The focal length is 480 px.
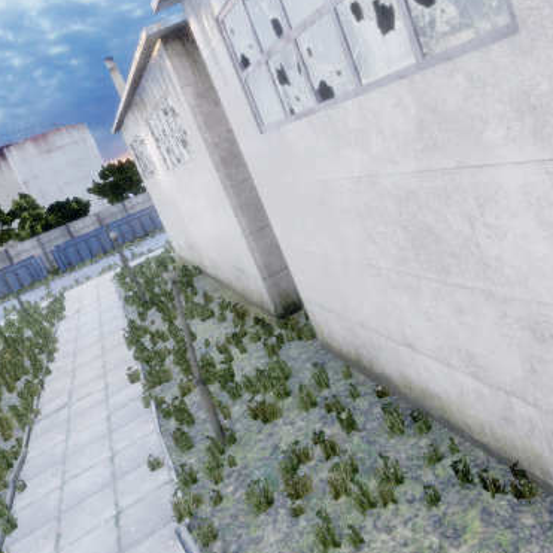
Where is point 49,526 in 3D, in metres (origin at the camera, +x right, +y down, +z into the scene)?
(-3.93, 4.28, 9.08)

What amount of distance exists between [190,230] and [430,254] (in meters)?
15.6

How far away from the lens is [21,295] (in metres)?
39.8

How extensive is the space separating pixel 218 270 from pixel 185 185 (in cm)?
356

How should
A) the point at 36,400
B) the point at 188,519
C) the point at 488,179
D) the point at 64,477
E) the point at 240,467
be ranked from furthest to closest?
1. the point at 36,400
2. the point at 64,477
3. the point at 240,467
4. the point at 188,519
5. the point at 488,179

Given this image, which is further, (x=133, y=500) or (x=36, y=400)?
(x=36, y=400)

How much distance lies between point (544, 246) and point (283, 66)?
7.23 meters

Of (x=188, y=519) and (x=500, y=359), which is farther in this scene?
(x=188, y=519)

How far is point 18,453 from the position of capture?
473 inches

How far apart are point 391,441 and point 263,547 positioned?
2.29 meters

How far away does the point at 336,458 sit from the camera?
764 cm

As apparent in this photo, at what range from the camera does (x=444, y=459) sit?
22.1ft

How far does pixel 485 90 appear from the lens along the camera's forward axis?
3.64 metres

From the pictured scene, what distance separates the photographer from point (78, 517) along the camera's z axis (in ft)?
29.4

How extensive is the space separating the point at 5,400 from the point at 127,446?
8375mm

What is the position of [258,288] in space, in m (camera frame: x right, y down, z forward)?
(-0.49, 0.26, 13.78)

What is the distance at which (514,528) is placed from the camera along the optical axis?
18.0 ft

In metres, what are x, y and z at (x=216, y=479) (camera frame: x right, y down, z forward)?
(-0.95, 3.20, 8.22)

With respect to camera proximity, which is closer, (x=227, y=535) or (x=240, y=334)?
(x=227, y=535)

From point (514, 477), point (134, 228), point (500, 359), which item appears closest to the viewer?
point (500, 359)

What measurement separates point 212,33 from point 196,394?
7787 millimetres

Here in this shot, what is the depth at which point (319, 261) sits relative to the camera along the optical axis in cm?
861

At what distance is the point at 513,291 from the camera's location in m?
4.53
